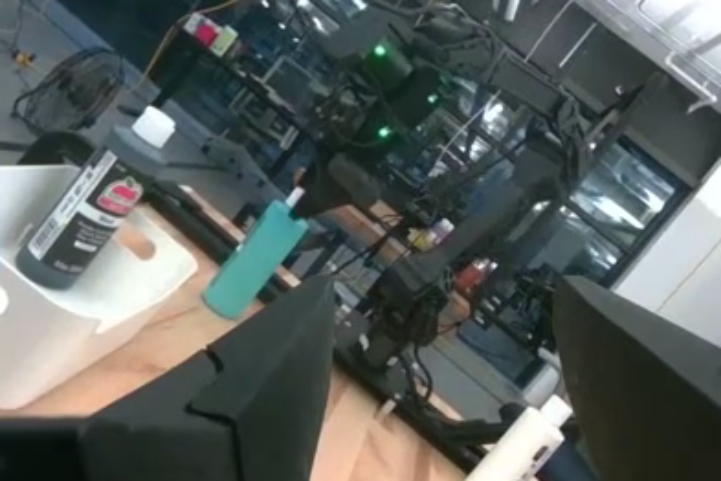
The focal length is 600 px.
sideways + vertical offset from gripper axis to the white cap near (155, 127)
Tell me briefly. It's 8.2in to the left and 2.0in down.
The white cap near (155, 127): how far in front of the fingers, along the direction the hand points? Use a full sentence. The fingertips would come level with the white cap near (155, 127) after a forward move of 14.4in.
